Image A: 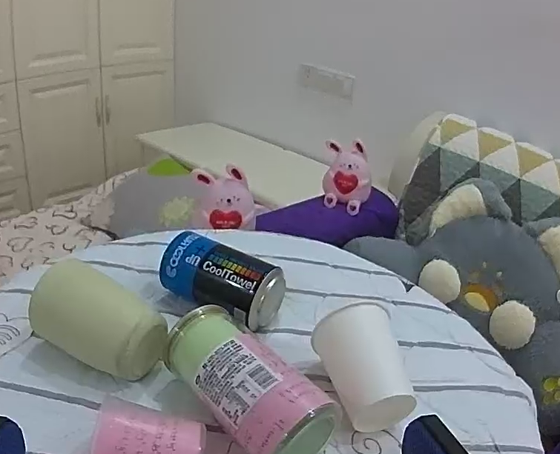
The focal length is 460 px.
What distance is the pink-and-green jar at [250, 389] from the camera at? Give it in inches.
10.9 inches from the camera.

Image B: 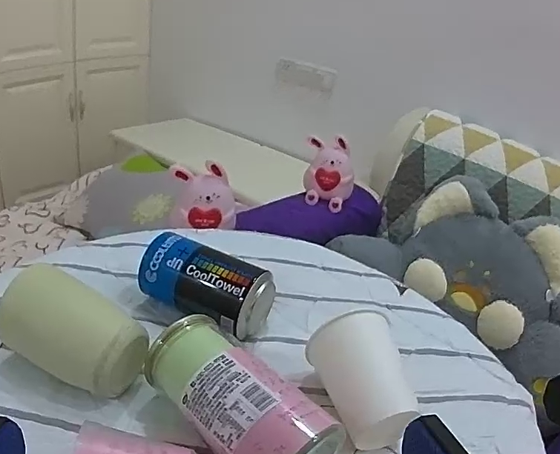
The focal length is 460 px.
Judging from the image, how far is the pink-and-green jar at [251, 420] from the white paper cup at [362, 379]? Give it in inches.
roughly 3.6 inches

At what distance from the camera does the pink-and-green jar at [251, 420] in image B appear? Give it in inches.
About 9.4 inches from the camera.

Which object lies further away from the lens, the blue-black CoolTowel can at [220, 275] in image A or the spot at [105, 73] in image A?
The spot at [105, 73] in image A sits farther back.

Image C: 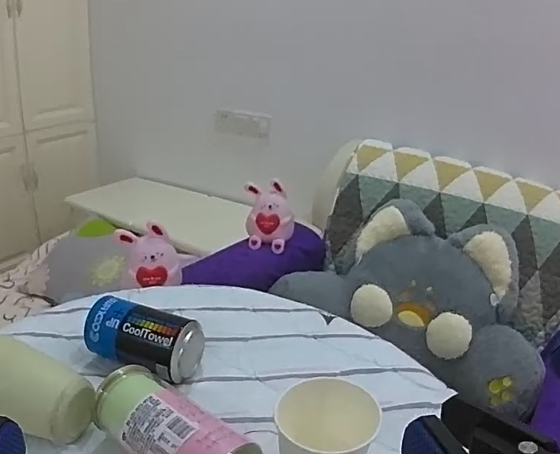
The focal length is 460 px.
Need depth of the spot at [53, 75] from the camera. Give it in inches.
About 70.8 inches from the camera.

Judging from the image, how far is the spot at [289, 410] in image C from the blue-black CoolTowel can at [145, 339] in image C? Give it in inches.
That's roughly 6.6 inches.

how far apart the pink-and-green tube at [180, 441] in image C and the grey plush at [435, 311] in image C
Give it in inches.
About 27.3 inches.

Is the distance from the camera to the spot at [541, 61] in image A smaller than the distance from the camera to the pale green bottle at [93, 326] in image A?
No

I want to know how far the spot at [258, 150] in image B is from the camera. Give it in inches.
About 63.4 inches.

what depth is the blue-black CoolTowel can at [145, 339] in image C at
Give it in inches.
I'd say 15.6 inches.

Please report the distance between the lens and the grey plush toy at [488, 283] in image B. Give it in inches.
Somewhere near 31.7 inches.

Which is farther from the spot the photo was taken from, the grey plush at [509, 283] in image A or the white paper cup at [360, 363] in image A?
Farther: the grey plush

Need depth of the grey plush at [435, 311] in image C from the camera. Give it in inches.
It's 33.7 inches away.

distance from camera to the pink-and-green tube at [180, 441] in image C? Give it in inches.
It's about 10.7 inches away.

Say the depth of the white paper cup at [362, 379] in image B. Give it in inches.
Roughly 11.6 inches.

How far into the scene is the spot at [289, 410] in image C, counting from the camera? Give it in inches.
It's roughly 11.7 inches from the lens.

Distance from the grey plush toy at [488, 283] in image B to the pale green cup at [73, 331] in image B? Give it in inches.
29.7 inches or so.

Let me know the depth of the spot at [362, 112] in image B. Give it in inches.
Around 53.2 inches.

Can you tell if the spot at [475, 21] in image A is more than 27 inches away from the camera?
Yes

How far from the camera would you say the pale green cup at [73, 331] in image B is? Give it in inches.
Estimated at 11.1 inches.

